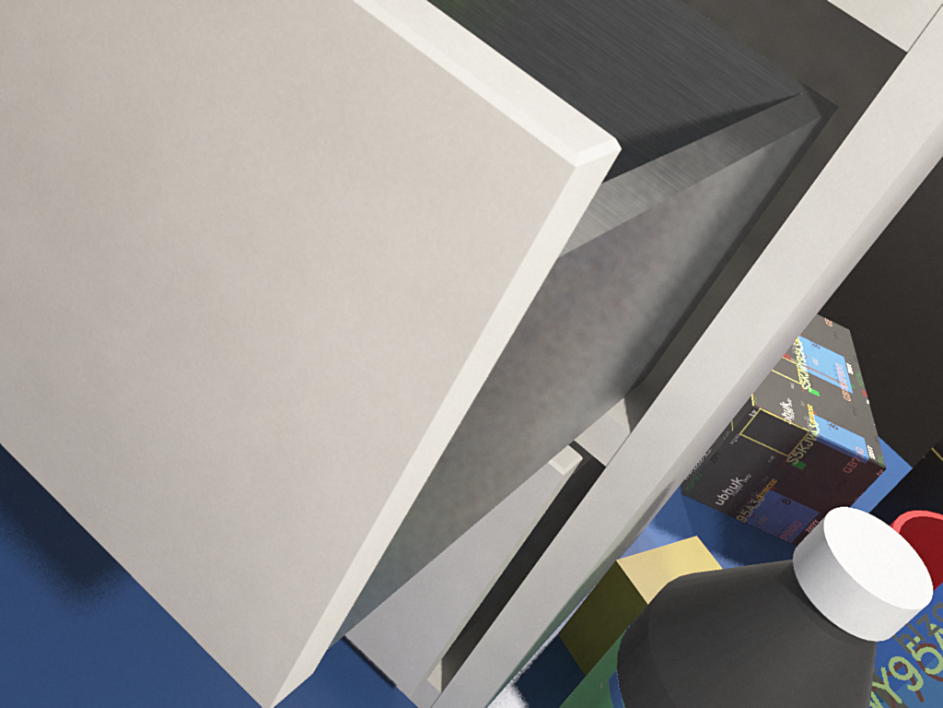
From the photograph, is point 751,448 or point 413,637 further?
point 751,448

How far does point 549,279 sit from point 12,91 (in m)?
0.09

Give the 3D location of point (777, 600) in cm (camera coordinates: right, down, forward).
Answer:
(7.6, 6.1, 26.2)

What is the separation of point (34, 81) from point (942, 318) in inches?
33.91

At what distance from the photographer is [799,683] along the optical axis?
0.26 metres

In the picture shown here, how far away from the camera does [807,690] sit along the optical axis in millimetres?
256

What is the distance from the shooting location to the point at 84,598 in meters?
0.35

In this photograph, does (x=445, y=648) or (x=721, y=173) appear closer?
(x=721, y=173)

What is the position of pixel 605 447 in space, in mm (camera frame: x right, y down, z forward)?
(38, 26, 299)

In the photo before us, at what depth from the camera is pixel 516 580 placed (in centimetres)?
41.4

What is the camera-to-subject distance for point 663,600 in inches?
11.29

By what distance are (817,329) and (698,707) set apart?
367 millimetres

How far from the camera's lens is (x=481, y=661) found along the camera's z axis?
0.35 meters

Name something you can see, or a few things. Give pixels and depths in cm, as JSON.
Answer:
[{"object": "box", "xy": [796, 442], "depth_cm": 50.7}]

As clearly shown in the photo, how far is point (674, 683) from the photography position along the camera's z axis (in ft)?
0.88

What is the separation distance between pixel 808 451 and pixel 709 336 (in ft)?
0.87

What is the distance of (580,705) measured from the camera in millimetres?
302

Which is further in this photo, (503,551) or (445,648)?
(445,648)
